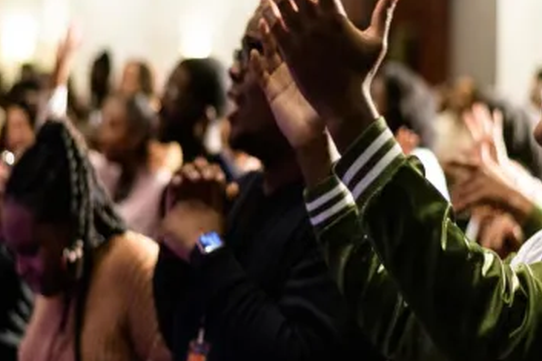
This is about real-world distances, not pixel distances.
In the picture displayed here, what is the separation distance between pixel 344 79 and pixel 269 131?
3.40 ft

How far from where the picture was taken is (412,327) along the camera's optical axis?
6.11 feet

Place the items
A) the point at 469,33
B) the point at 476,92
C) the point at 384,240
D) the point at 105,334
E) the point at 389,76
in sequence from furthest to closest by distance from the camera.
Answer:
1. the point at 469,33
2. the point at 476,92
3. the point at 389,76
4. the point at 105,334
5. the point at 384,240

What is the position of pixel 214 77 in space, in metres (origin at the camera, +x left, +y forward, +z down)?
(0.19, 4.81, -0.35)

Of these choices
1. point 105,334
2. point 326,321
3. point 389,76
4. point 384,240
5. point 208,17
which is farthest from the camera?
point 208,17

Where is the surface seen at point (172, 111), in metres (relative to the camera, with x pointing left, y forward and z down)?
(0.33, 4.82, -0.23)

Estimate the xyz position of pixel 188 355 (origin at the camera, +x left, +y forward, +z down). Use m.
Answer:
(0.16, 2.65, 0.33)

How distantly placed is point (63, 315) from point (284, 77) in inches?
50.7

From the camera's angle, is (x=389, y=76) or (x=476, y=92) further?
(x=476, y=92)

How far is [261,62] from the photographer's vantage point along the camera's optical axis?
81.1 inches

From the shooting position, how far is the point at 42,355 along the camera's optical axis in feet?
10.2

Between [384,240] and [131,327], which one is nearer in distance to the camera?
[384,240]

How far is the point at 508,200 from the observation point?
2652mm

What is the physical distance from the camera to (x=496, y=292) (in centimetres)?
165

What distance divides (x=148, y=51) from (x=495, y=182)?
13254mm

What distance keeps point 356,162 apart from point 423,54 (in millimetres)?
11143

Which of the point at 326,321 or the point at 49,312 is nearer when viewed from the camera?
the point at 326,321

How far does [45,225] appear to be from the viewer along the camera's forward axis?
3.14 metres

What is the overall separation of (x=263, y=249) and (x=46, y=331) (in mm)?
731

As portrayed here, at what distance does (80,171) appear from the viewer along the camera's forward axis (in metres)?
3.27

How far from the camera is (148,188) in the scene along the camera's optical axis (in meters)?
5.25

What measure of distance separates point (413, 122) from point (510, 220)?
5.58 feet

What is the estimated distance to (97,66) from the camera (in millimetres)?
11224
